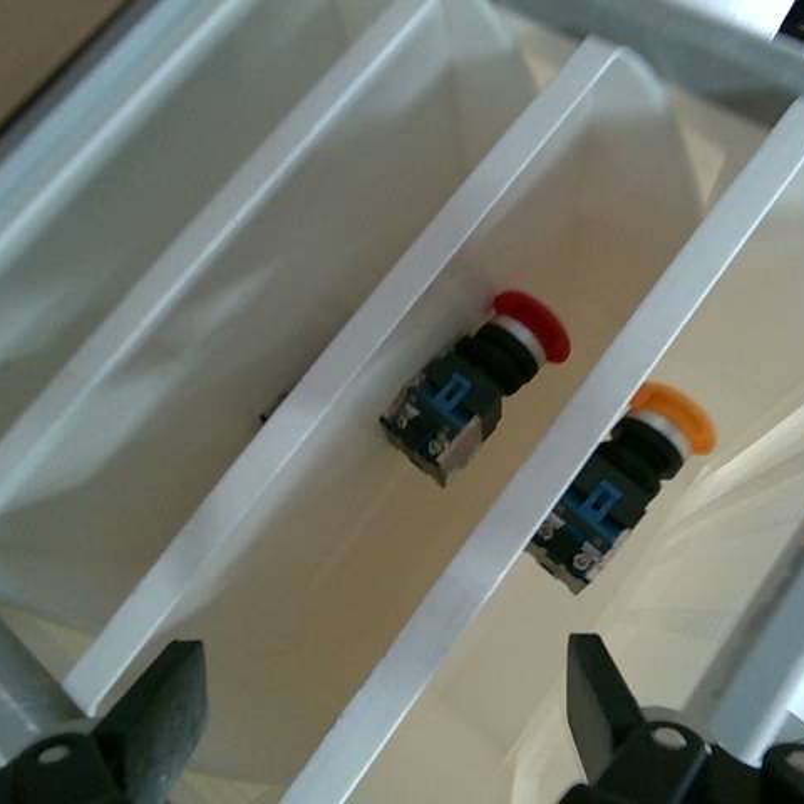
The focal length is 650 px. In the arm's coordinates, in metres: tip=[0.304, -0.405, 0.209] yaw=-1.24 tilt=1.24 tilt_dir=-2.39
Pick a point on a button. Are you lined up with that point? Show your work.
Button: at (622, 484)
Spot straight below the gripper: (240, 520)
Gap right in the picture ~ 0.108 m
Gap up in the picture ~ -0.072 m, after correcting for the viewing angle (in raw pixels, the point is above the landing spot)
Picture right, in the arm's axes = (cos(yaw), sin(yaw)) = (cos(-1.24), sin(-1.24)) = (0.325, -0.946)
Picture up, in the arm's axes = (-sin(yaw), cos(yaw)) = (0.946, 0.325)
Move = gap right * picture right + gap up * picture up = 0.108 * (0.325, -0.946) + (-0.072) * (0.946, 0.325) = (-0.033, -0.126) m
Target = tip + move = (0.304, -0.405) + (-0.033, -0.126) = (0.271, -0.531) m
Length of the move = sqrt((-0.033)**2 + (-0.126)**2) = 0.130 m
Lined up (within 0.02 m)? 0.130 >= 0.02, so no
